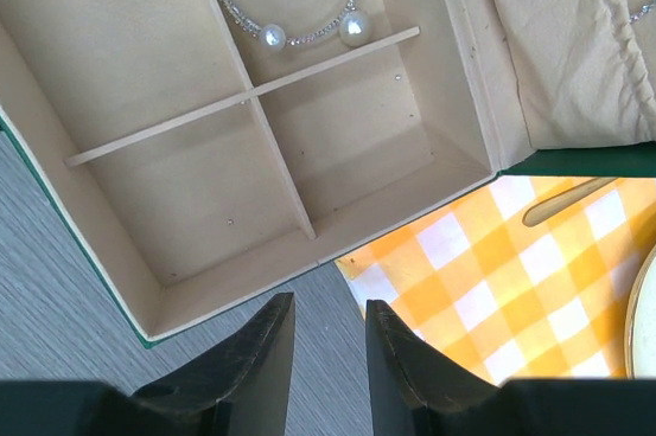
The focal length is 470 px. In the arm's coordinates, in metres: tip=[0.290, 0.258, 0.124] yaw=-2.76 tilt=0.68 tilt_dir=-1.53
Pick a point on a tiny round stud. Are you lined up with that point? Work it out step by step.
Tiny round stud: at (356, 29)
Spot straight below the gripper: (298, 268)
Error right in the picture ≈ 0.035 m
Error up in the picture ≈ 0.103 m
Picture right, in the arm's axes = (cos(yaw), sin(yaw)) = (cos(-2.76), sin(-2.76)) = (-0.928, -0.372)
Picture up, in the arm's axes = (-sin(yaw), cos(yaw)) = (0.372, -0.928)
Move = error right · picture right + error up · picture up = 0.035 · (-0.928, -0.372) + 0.103 · (0.372, -0.928) = (0.006, -0.109) m
New position = tip + move = (0.290, 0.258) + (0.006, -0.109) = (0.296, 0.149) m
Distance to move = √(0.006² + (-0.109)²) = 0.109 m
Lined up (within 0.02 m)? 0.109 ≥ 0.02, so no
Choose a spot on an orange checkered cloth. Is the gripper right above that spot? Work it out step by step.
Orange checkered cloth: at (515, 300)
Spot straight below the gripper: (298, 268)
Error right in the picture ≈ 0.149 m
Error up in the picture ≈ -0.045 m
Picture right, in the arm's axes = (cos(yaw), sin(yaw)) = (cos(-2.76), sin(-2.76)) = (-0.928, -0.372)
Picture up, in the arm's axes = (-sin(yaw), cos(yaw)) = (0.372, -0.928)
Move = error right · picture right + error up · picture up = 0.149 · (-0.928, -0.372) + (-0.045) · (0.372, -0.928) = (-0.155, -0.014) m
New position = tip + move = (0.290, 0.258) + (-0.155, -0.014) = (0.135, 0.244) m
Distance to move = √((-0.155)² + (-0.014)²) = 0.156 m
Lined up (within 0.02 m)? 0.156 ≥ 0.02, so no
